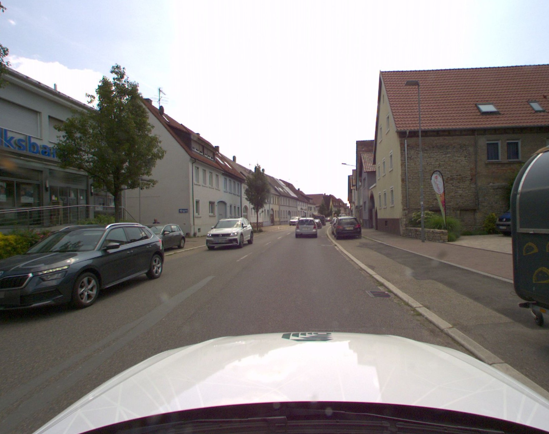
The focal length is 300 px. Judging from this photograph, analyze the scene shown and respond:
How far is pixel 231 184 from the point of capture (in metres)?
37.7

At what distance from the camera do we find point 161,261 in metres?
8.89

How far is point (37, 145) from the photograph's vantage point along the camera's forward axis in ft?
53.0

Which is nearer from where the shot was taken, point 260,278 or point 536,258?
point 536,258

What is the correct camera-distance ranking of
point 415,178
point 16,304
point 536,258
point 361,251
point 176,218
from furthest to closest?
1. point 176,218
2. point 415,178
3. point 361,251
4. point 16,304
5. point 536,258

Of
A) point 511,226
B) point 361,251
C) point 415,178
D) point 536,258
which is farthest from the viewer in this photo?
point 415,178

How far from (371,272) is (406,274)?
0.94 meters

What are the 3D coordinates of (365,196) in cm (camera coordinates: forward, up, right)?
(3648, 248, 1127)

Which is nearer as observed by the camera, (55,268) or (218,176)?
(55,268)

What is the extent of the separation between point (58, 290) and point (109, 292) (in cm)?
99

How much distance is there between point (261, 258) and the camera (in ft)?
38.9

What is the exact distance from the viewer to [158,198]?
26.5 meters

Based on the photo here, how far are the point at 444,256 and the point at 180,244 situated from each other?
13.6 metres

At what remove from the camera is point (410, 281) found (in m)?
6.74

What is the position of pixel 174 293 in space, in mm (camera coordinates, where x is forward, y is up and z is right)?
(6653, -1600, -2100)

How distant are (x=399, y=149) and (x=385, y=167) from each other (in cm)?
409

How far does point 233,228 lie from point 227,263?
662 cm

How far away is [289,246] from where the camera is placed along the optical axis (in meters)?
16.6

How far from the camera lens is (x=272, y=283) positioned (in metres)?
7.18

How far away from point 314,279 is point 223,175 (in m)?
28.6

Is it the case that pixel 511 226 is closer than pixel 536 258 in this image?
No

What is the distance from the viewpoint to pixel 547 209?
2.84 meters

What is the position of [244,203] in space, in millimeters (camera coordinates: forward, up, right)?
(43129, 1886, -4049)
